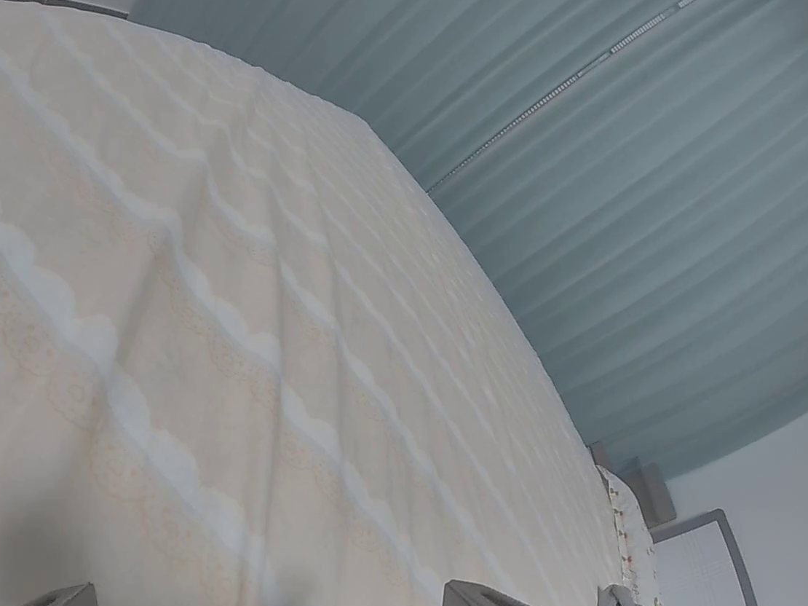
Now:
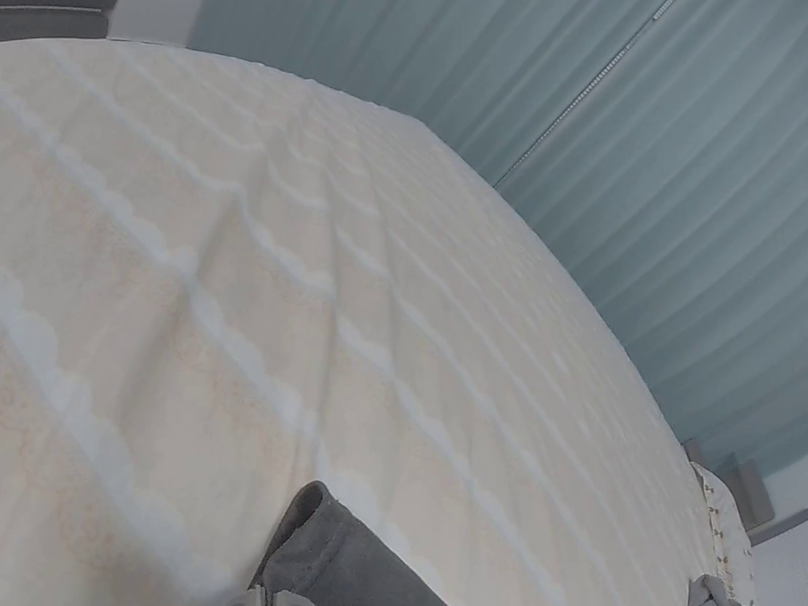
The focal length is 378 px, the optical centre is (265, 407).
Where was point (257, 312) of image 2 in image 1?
[191, 401]
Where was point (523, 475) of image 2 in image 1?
[458, 536]
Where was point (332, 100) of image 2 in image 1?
[279, 92]
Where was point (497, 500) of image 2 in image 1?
[435, 573]
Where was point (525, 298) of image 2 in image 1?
[460, 325]
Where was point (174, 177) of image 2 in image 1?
[92, 199]
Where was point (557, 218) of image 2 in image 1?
[488, 228]
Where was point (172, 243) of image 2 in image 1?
[84, 307]
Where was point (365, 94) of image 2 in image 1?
[309, 83]
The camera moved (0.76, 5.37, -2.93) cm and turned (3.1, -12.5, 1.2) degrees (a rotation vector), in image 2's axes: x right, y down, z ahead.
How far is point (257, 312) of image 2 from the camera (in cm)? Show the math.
Match in image 1: (191, 401)
Lens distortion: small
Without the rotation = (191, 401) rotated by (-3.1, 12.5, -1.2) degrees = (274, 422)
Shift in y = 422 - 312 = 110 px
Pixels from centre = 422 - 407 = 15 px
Depth = (focal length * move down - pixels from centre * move ahead) / shift = (378 * 5.37 - 15 * (-2.93)) / 110 = (2029.86 - (-43.95)) / 110 = 2073.81 / 110 = 18.9 cm
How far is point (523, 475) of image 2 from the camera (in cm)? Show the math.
Match in image 1: (458, 536)
Lens distortion: too large to triangulate
Depth: about 23.6 cm
